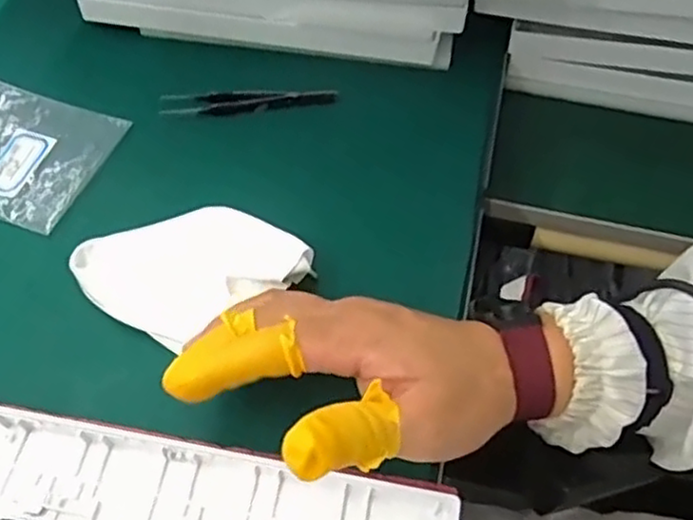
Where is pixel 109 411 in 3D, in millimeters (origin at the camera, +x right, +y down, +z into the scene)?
(-118, 75, 342)

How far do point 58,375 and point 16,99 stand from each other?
0.207 meters

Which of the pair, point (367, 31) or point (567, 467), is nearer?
point (567, 467)

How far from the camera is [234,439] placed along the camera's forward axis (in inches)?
13.12

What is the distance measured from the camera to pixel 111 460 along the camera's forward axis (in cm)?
31.9

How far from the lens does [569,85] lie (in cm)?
51.4

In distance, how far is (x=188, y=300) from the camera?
367 millimetres

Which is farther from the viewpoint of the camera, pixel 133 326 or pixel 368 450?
pixel 133 326

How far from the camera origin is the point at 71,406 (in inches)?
13.50

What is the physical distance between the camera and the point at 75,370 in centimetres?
35.4

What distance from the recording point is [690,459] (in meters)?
0.328

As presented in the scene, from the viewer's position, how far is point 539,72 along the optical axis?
513 mm

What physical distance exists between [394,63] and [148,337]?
0.842 feet

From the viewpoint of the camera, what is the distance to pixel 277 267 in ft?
1.208

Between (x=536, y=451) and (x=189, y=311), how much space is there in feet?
0.624

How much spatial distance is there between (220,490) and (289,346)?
0.085 meters

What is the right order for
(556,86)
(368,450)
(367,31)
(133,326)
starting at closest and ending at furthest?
(368,450)
(133,326)
(367,31)
(556,86)

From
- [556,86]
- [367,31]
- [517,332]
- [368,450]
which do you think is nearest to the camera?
[368,450]

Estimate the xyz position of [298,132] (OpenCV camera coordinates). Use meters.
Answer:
(-0.033, -0.085, 0.467)

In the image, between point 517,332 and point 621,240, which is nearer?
point 517,332

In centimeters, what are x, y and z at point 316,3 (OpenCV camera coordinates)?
(-2.0, -16.6, 45.3)

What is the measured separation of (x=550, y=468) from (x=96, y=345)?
23.8 cm

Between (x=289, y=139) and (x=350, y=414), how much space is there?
249mm
